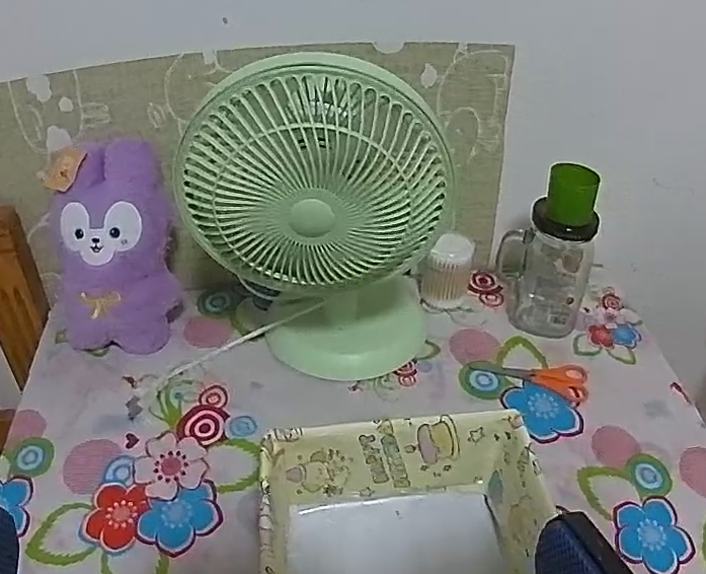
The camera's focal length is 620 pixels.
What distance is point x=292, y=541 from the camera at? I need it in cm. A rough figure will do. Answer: roughly 46 cm
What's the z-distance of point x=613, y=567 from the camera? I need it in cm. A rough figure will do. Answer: roughly 9 cm
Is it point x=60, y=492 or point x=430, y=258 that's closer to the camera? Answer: point x=60, y=492
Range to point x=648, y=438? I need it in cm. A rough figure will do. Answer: roughly 56 cm
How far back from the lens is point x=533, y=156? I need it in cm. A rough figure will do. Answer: roughly 71 cm
